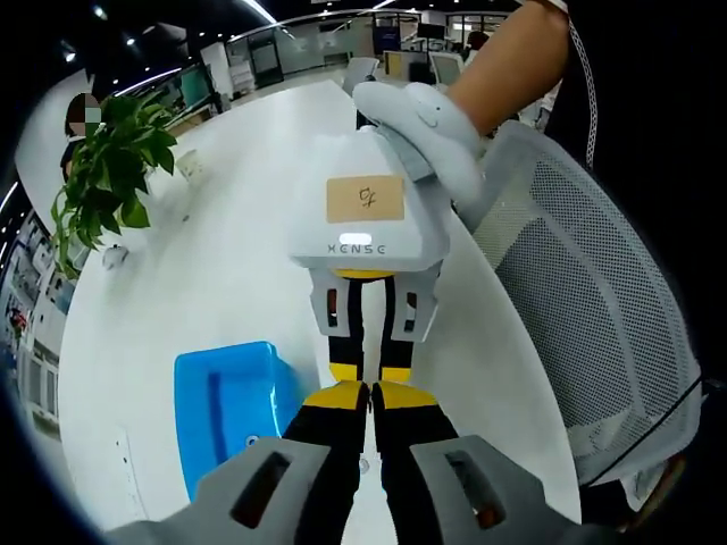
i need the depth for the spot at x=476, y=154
Around 7.0 cm.
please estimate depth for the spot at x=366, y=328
Looks like 23.9 cm.
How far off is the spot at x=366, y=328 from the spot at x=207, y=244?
roughly 30.3 cm
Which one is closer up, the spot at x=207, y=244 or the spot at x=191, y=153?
Pretty sure it's the spot at x=207, y=244.
